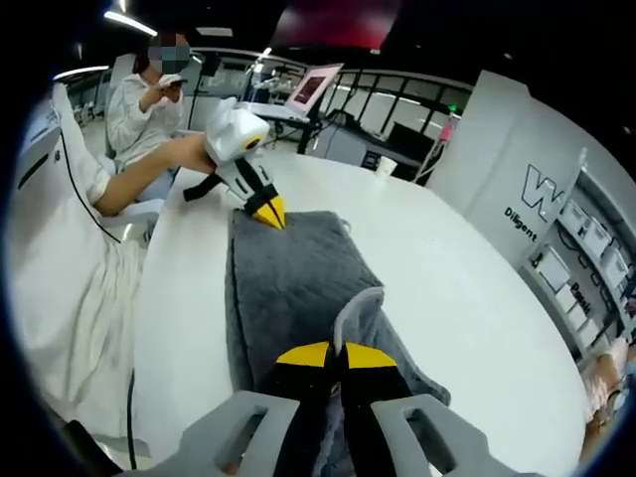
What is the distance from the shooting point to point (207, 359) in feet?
0.476

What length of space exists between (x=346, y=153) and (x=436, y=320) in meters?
2.395

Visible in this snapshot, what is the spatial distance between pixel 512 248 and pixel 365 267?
2615 millimetres

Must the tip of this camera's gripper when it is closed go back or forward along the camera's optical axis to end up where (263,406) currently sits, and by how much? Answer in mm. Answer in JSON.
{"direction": "back", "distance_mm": 77}

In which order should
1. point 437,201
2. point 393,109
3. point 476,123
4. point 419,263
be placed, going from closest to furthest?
point 419,263, point 437,201, point 476,123, point 393,109

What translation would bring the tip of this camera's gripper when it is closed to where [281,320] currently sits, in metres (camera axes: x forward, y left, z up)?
(0.056, 0.057, -0.012)

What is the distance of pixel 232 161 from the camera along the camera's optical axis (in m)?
0.248

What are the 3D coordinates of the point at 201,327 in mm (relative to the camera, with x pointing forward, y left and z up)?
(165, 126, -77)

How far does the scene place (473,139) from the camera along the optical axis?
1.928m

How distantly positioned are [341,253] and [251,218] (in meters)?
0.139

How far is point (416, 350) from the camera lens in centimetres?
23.2

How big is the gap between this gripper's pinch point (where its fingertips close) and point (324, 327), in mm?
72

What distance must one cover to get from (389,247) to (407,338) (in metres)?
0.198

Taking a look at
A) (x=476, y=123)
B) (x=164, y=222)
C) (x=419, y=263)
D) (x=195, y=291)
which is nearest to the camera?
(x=195, y=291)

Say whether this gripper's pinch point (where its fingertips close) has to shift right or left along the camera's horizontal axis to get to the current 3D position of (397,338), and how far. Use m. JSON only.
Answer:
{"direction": "right", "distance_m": 0.063}

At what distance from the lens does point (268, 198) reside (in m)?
0.293

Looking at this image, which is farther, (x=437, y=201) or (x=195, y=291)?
(x=437, y=201)

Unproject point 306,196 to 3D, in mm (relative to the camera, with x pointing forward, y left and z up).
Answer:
(447, 54, 113)

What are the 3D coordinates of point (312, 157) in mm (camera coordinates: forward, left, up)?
(715, 68, 330)

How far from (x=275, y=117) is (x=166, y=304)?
63.9 centimetres

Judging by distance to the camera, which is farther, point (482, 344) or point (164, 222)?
point (482, 344)

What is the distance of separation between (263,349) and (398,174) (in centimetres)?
279.2

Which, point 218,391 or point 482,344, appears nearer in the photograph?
point 218,391

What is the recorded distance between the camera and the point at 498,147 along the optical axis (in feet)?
5.529

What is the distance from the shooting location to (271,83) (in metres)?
2.884

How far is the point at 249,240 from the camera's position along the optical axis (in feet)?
0.842

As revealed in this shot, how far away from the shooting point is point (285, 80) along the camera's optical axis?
3.032 m
